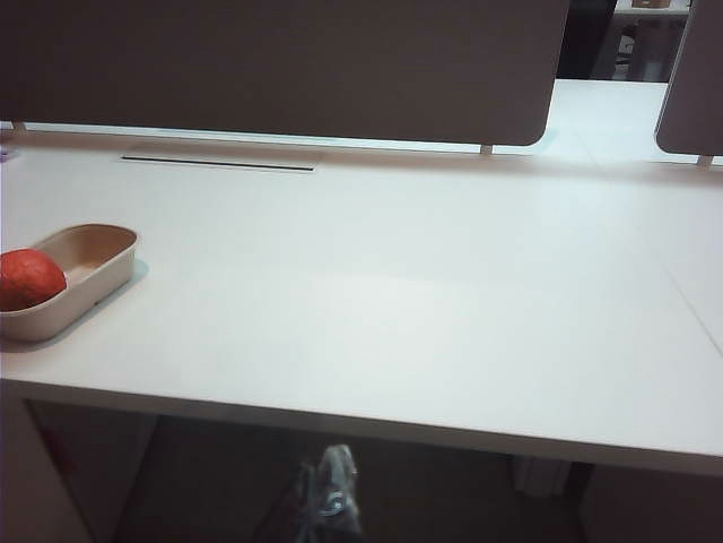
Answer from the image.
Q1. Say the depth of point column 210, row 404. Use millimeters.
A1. 459 mm

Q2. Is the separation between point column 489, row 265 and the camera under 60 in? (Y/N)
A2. Y

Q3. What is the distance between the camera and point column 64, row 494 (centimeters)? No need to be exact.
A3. 90 cm

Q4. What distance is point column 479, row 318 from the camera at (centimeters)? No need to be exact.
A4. 56 cm

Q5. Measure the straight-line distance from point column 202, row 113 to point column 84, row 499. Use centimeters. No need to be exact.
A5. 77 cm

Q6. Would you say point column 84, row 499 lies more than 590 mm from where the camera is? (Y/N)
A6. Y

